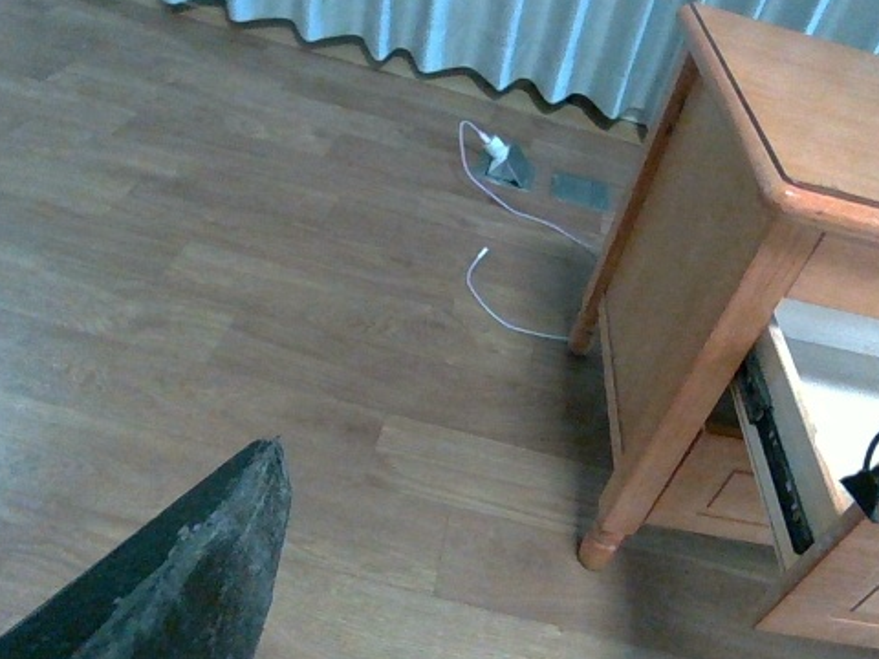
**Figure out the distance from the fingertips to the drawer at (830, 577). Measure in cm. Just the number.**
42.0

